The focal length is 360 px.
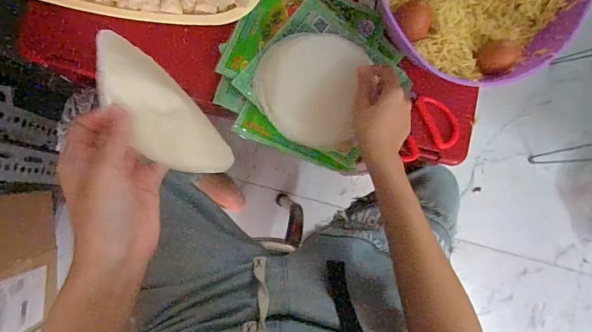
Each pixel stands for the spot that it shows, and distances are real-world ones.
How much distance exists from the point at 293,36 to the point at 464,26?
0.226 metres

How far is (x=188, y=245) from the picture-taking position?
1.440 feet

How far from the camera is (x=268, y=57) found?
485 mm

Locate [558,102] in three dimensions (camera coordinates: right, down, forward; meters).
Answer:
(0.751, -0.184, 1.053)

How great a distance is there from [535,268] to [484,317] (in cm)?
20.6

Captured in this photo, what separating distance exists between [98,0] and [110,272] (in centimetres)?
33.3

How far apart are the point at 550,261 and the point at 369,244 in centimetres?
90.9

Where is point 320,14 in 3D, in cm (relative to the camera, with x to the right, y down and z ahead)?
(3.4, -21.4, 50.8)

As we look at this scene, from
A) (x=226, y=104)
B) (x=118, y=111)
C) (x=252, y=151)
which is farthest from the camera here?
(x=252, y=151)

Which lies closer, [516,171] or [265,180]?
[265,180]

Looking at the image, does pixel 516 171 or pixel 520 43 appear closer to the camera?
pixel 520 43

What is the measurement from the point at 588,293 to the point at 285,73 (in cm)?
119.2

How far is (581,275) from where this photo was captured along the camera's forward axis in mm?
1091

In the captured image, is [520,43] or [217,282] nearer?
[217,282]

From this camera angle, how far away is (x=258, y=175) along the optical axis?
0.992 m

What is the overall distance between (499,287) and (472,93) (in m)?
0.782

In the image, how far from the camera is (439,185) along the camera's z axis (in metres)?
0.594

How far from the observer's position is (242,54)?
48.3 centimetres

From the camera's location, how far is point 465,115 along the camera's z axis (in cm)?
52.8

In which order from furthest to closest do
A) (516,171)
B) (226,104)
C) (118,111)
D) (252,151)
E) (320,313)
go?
(516,171), (252,151), (226,104), (320,313), (118,111)

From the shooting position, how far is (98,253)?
22.8 centimetres

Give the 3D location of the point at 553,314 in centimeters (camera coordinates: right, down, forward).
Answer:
(74.6, 42.9, 106.8)

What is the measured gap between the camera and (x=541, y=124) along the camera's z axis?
3.524 ft
